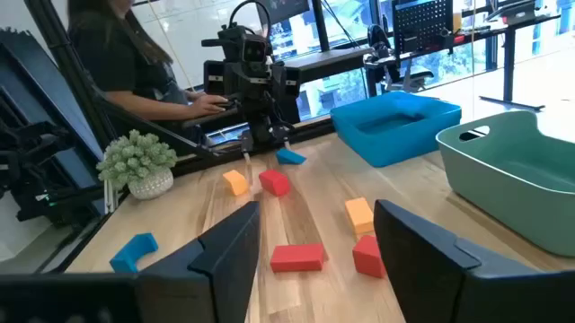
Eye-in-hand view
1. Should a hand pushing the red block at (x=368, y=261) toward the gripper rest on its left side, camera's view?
no
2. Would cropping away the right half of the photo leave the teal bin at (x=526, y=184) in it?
no
